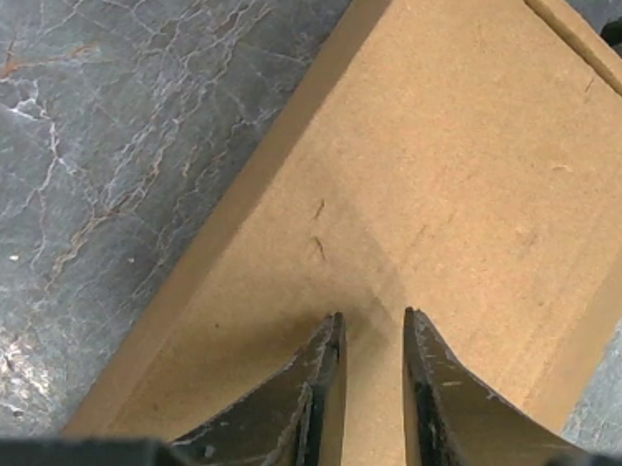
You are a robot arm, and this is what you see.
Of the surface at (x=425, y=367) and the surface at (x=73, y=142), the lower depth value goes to the surface at (x=425, y=367).
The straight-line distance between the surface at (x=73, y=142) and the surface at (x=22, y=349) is 0.057 meters.
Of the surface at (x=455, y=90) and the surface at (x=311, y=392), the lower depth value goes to the surface at (x=311, y=392).
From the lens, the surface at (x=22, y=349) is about 0.180 meters away.
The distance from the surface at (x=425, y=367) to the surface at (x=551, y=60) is 0.096 meters.
